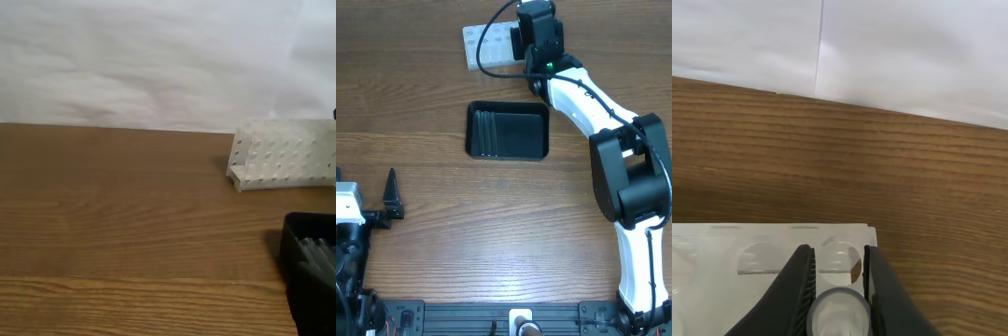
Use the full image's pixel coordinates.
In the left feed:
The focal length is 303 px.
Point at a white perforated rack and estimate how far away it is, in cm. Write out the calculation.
Location: (294, 155)
Edge pixels: (292, 120), (295, 187)
Size in pixels = √((295 − 292)² + (187 − 120)²) = 67 px
Actual size ≈ 10.4 cm
Depth = focal length × actual size / size in pixels = 303 × 10.4 / 67 = 47.0 cm
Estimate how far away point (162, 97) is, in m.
0.603
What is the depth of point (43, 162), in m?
0.502
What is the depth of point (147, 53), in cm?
56.1
